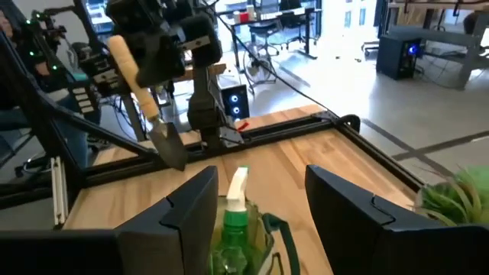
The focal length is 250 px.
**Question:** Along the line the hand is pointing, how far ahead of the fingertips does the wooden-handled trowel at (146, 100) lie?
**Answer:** 7.0 in.

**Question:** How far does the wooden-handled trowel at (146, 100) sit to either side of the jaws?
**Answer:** Left: 4.7 in.

